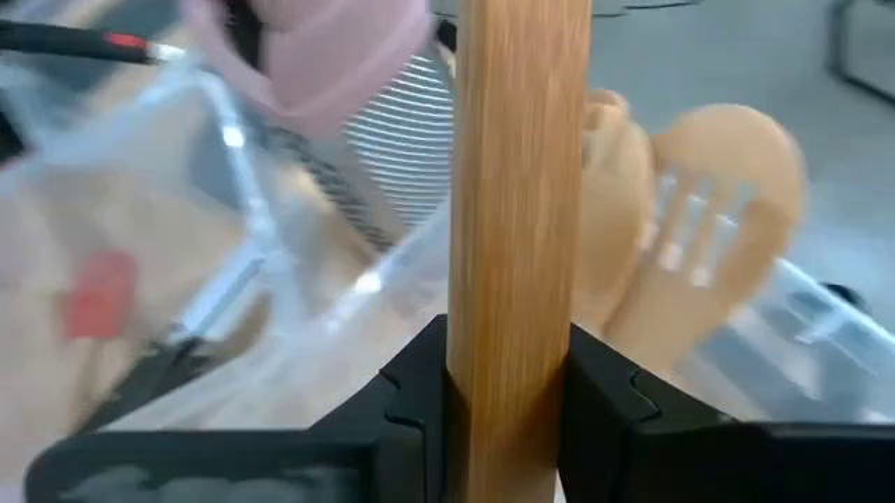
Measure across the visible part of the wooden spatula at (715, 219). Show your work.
Real span ≈ 9.6 cm
Opposite edges: (680, 357), (745, 108)
Span in the image = √((745 − 680)² + (357 − 108)²) = 257 px
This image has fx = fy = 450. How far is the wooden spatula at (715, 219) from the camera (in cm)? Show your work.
Distance = focal length × real span ÷ span in the image = 450 × 9.6 ÷ 257 = 16.8 cm
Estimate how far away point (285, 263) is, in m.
0.214
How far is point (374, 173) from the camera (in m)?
0.216
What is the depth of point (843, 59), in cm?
122.5
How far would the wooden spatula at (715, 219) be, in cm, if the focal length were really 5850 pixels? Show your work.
Distance = focal length × real span ÷ span in the image = 5850 × 9.6 ÷ 257 = 218.5 cm
